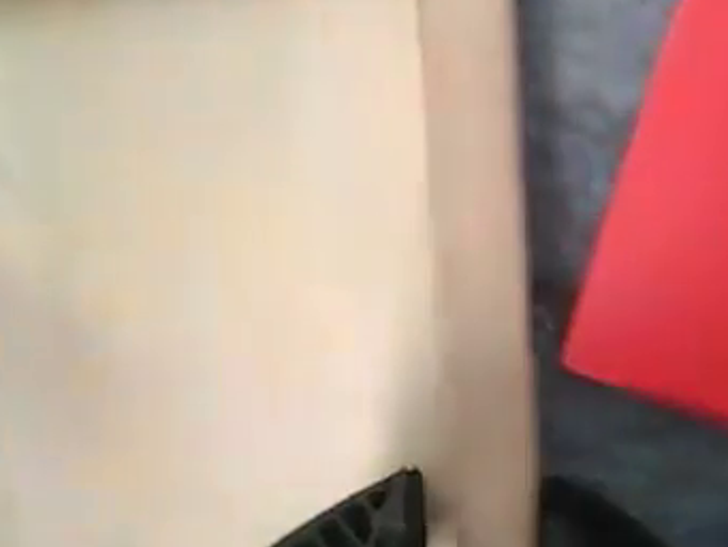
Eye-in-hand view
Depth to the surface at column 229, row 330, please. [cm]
12.1
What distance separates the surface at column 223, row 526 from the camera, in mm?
125
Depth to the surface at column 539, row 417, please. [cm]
11.3
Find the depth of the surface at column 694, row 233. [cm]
10.0
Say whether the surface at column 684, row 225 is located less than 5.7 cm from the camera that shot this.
No
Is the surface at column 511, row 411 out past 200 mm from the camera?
No
